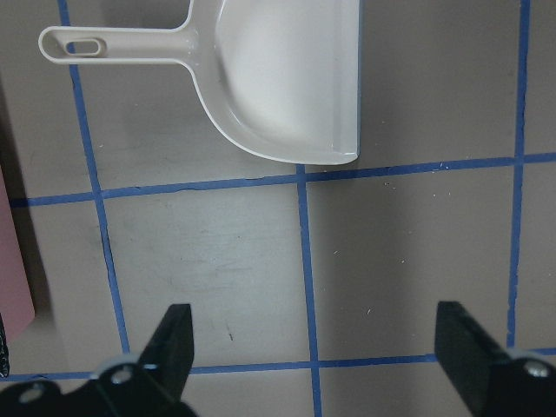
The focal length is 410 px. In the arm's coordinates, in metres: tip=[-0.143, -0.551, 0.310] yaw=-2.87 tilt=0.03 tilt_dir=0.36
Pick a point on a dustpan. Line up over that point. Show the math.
Dustpan: at (273, 64)
Spot straight below the gripper: (309, 184)
Gap right in the picture ≈ -0.039 m
Gap up in the picture ≈ 0.129 m
Picture right, in the arm's axes = (cos(yaw), sin(yaw)) = (cos(-2.87), sin(-2.87)) = (-0.963, -0.268)
Picture up, in the arm's axes = (-sin(yaw), cos(yaw)) = (0.268, -0.963)
Move = gap right × picture right + gap up × picture up = -0.039 × (-0.963, -0.268) + 0.129 × (0.268, -0.963) = (0.072, -0.114) m
Target = tip + move = (-0.143, -0.551) + (0.072, -0.114) = (-0.071, -0.665) m
Distance to move = √(0.072² + (-0.114)²) = 0.135 m
Lined up already (within 0.02 m)? 0.135 ≥ 0.02, so no
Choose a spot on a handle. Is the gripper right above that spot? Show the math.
Handle: at (64, 43)
Spot straight below the gripper: (309, 184)
Gap right in the picture ≈ -0.215 m
Gap up in the picture ≈ 0.141 m
Picture right, in the arm's axes = (cos(yaw), sin(yaw)) = (cos(-2.87), sin(-2.87)) = (-0.963, -0.268)
Picture up, in the arm's axes = (-sin(yaw), cos(yaw)) = (0.268, -0.963)
Move = gap right × picture right + gap up × picture up = -0.215 × (-0.963, -0.268) + 0.141 × (0.268, -0.963) = (0.245, -0.078) m
Target = tip + move = (-0.143, -0.551) + (0.245, -0.078) = (0.102, -0.629) m
Distance to move = √(0.245² + (-0.078)²) = 0.257 m
Lined up (within 0.02 m)? 0.257 ≥ 0.02, so no
